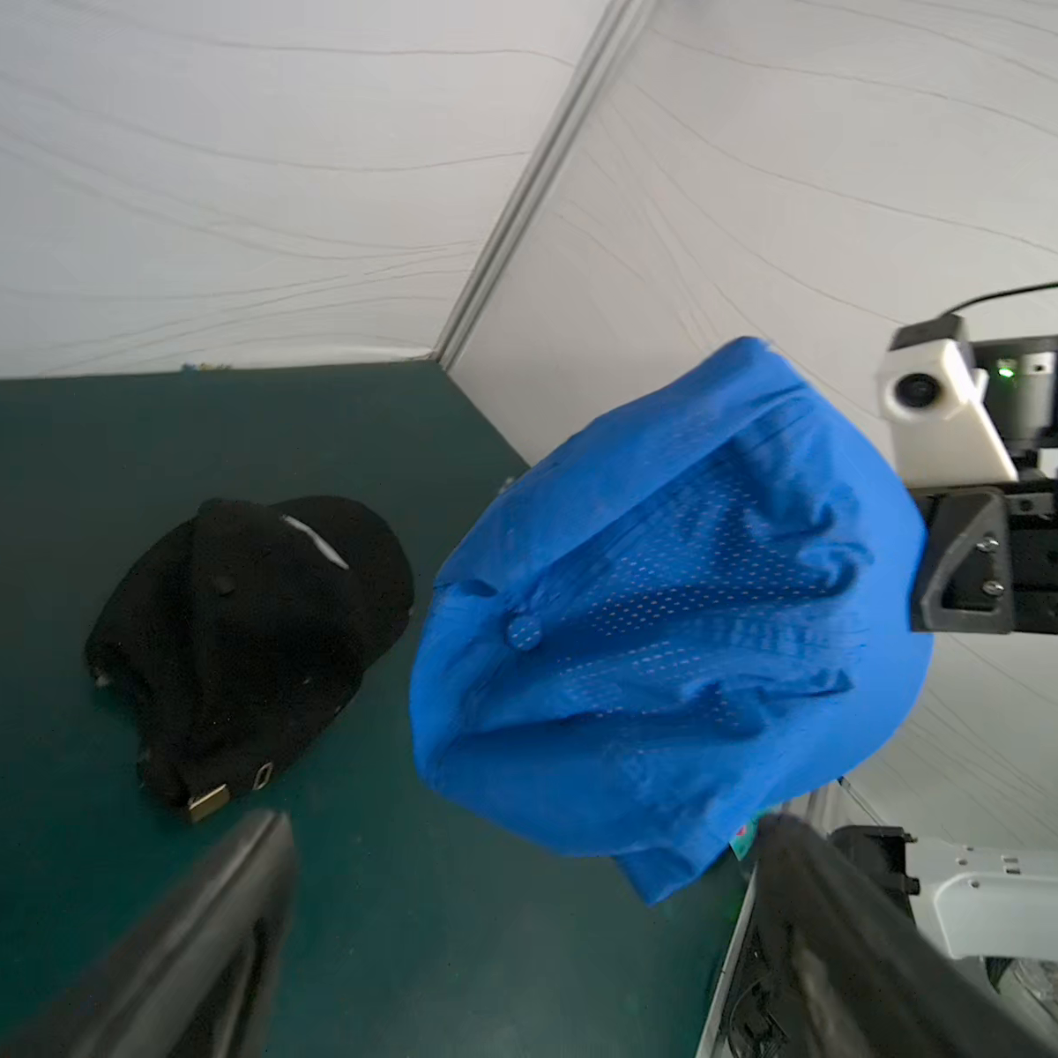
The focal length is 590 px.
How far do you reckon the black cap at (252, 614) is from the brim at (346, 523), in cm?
16.9 cm.
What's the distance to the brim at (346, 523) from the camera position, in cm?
54.1 cm.
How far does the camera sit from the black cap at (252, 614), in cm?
38.1 cm.
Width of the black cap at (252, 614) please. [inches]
9.9 in.
